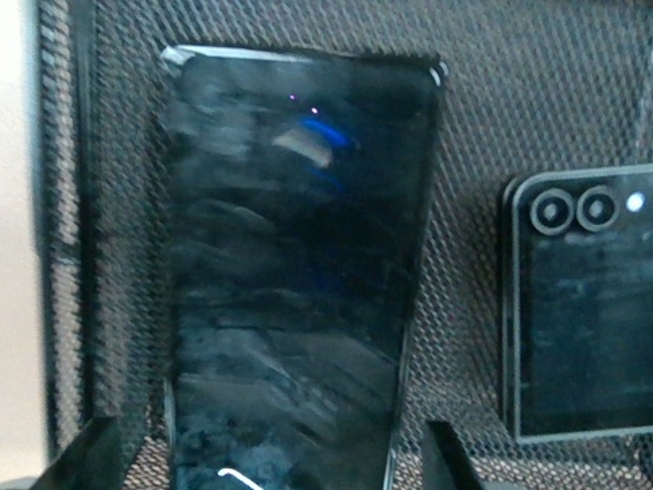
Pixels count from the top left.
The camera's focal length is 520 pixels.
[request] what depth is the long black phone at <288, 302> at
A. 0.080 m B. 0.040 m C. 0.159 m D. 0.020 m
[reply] C
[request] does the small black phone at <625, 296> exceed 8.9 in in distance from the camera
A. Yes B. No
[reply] B
